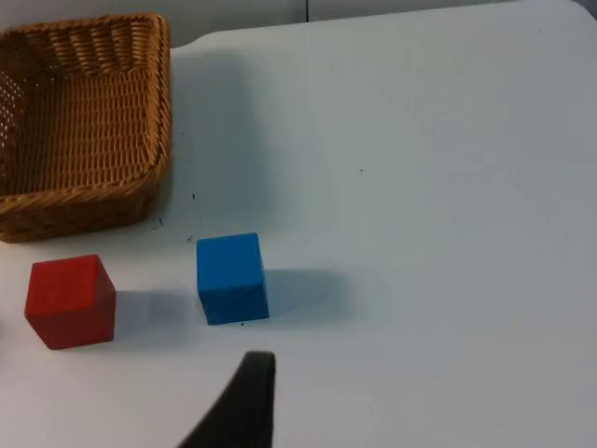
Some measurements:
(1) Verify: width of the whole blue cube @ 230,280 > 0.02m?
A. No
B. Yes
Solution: B.
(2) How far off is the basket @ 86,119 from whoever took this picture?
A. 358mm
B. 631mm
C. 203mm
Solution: B.
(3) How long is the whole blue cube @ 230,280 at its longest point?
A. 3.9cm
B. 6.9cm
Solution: B.
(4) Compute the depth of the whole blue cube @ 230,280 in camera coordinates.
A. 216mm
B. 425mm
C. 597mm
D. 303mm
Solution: B.
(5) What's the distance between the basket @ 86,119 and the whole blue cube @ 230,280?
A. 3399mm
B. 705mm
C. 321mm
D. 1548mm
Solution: C.
